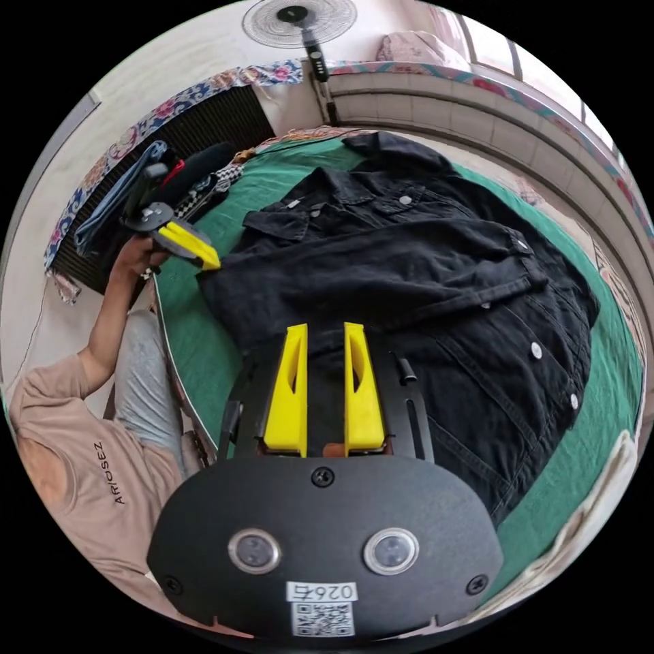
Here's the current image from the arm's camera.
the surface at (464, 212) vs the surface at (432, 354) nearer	the surface at (432, 354)
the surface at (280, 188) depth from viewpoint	26.5 inches
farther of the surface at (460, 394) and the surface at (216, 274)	the surface at (216, 274)
